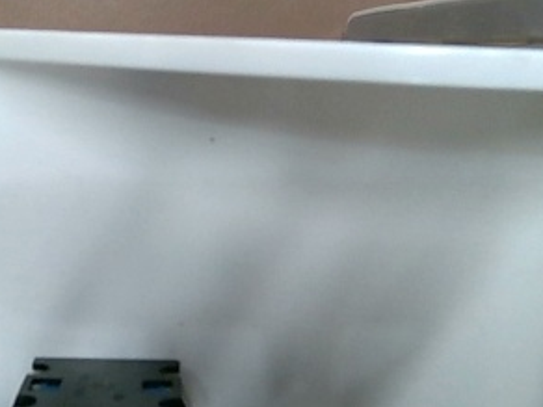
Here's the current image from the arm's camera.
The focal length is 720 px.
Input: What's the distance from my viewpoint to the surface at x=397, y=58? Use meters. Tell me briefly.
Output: Relative to the camera, the surface at x=397, y=58 sits at a depth of 0.117 m.
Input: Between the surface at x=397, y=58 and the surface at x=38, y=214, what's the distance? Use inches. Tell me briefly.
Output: distance from the surface at x=397, y=58 to the surface at x=38, y=214 is roughly 3.1 in
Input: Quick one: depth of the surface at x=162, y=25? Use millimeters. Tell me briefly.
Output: The range from the camera to the surface at x=162, y=25 is 344 mm.
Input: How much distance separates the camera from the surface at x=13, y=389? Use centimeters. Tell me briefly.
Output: The range from the camera to the surface at x=13, y=389 is 15.6 cm.
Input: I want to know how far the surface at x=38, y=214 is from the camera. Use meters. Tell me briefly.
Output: The estimated depth of the surface at x=38, y=214 from the camera is 0.146 m.
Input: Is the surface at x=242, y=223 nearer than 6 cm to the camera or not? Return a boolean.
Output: False
